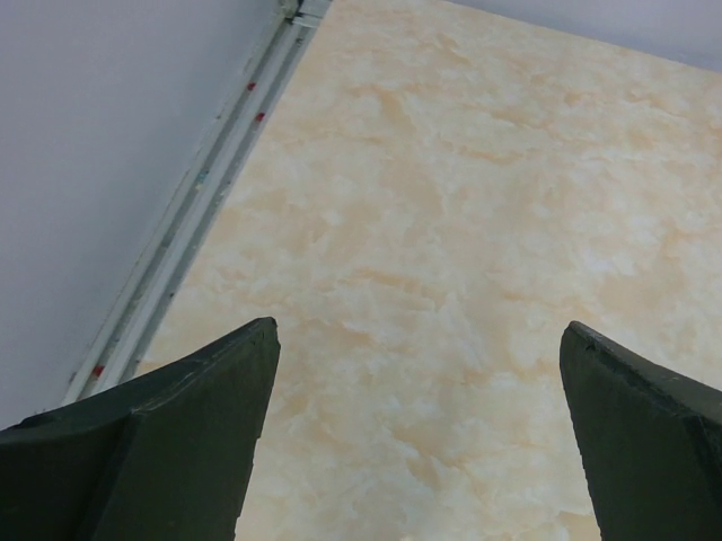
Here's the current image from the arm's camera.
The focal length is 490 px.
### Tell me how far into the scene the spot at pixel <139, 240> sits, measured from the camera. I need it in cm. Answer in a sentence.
The range from the camera to the spot at pixel <139, 240> is 44.0 centimetres.

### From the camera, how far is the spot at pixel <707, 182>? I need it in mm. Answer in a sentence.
The spot at pixel <707, 182> has a depth from the camera of 407 millimetres.

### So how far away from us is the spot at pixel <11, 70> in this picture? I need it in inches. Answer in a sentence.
From the lens, the spot at pixel <11, 70> is about 11.3 inches away.

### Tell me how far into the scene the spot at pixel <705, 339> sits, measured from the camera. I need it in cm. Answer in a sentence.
Seen from the camera, the spot at pixel <705, 339> lies at a depth of 35.0 centimetres.

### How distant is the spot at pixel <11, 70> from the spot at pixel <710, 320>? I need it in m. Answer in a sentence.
A string stretched from the spot at pixel <710, 320> to the spot at pixel <11, 70> would measure 0.495 metres.

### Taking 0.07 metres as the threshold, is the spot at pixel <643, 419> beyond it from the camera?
yes

